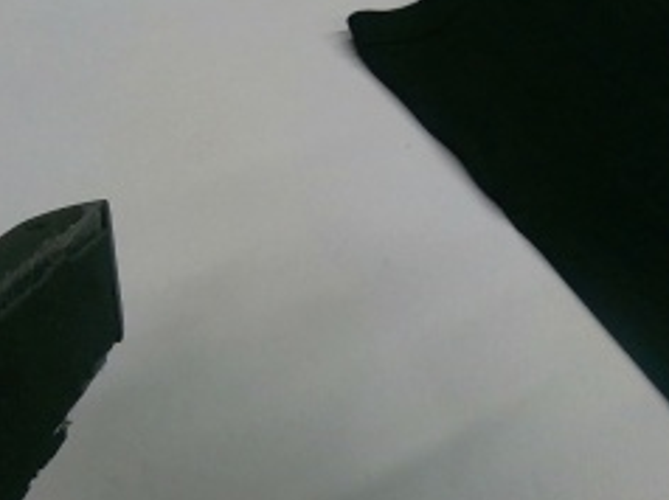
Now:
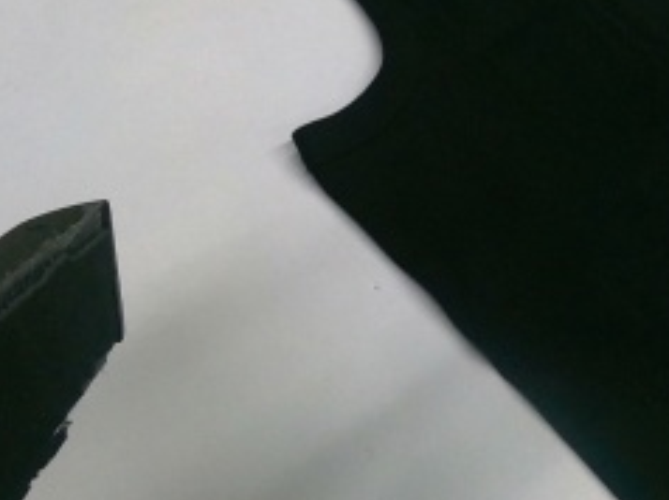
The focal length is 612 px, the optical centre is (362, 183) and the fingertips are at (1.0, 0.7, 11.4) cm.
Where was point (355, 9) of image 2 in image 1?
out of view
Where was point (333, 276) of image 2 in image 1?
[368, 144]
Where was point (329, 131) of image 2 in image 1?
[380, 22]
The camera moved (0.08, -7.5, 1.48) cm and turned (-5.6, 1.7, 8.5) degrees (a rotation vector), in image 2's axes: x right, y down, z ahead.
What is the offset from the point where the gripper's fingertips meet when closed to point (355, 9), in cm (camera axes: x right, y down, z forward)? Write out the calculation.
Same point in image 1: out of view, so can't triangulate
Depth by eye ≈ 30.6 cm
Right of the camera = (x − centre x) × depth / focal length = (355 − 362) × 30.6 / 612 = -0.4 cm
Down from the camera = (y − centre y) × depth / focal length = (9 − 183) × 30.6 / 612 = -8.7 cm
Offset = (right, down, depth) − fingertips = (-0.4, -8.7, 30.6) − (1.0, 0.7, 11.4) = (-1.4, -9.4, 19.2) cm
Between the fingers? no
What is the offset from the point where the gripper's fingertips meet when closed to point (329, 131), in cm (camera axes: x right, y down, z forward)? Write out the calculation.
Same point in image 1: (380, 22)
Lens distortion: small
Without the rotation = (380, 22) rotated by (5.6, -1.7, -8.5) degrees = (333, -43)
Parallax in y = -43 − 131 = -174 px
Pixels from centre = -43 − 183 = -226 px
Depth = (focal length × move down − pixels from centre × move ahead) / parallax = (612 × (-7.5) − (-226) × 1.48) / (-174) = (-4590 − (-334.48)) / (-174) = -4255.52 / (-174) = 24.5 cm
Right of the camera = (x − centre x) × depth / focal length = (329 − 362) × 24.5 / 612 = -1.3 cm
Down from the camera = (y − centre y) × depth / focal length = (131 − 183) × 24.5 / 612 = -2.1 cm
Offset = (right, down, depth) − fingertips = (-1.3, -2.1, 24.5) − (1.0, 0.7, 11.4) = (-2.3, -2.8, 13.1) cm
Between the fingers? no
